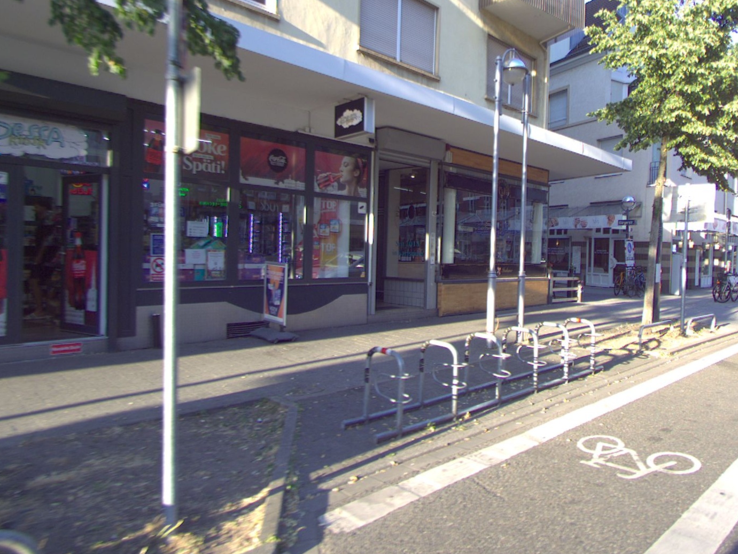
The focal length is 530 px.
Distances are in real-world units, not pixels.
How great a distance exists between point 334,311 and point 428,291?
251 cm

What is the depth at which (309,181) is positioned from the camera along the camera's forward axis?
916cm

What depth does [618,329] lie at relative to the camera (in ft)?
34.4

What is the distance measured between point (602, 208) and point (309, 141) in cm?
1700

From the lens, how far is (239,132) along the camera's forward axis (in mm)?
8277

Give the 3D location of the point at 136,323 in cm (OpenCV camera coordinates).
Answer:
(-313, 60, 749)

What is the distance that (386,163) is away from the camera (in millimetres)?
11977

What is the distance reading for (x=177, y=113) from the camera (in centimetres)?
289

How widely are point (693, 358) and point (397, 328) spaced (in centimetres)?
475

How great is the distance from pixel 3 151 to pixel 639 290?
62.1 ft

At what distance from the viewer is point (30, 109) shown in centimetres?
648

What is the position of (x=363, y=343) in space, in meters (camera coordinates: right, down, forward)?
(-0.08, 0.96, 8.14)

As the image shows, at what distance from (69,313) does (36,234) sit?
2.10 metres

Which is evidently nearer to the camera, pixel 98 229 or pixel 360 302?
pixel 98 229

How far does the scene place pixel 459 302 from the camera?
11.8 metres

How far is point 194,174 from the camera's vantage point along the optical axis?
7.85m

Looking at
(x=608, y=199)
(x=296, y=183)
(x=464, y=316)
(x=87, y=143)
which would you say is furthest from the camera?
(x=608, y=199)

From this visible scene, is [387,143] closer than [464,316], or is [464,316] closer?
[387,143]

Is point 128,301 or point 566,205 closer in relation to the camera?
point 128,301

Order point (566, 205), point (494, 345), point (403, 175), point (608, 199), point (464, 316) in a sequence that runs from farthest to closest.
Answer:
point (566, 205), point (608, 199), point (403, 175), point (464, 316), point (494, 345)

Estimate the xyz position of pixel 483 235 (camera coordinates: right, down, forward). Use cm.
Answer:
(675, -236, 3072)

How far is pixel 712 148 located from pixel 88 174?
10.4 m

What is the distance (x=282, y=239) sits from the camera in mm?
10766
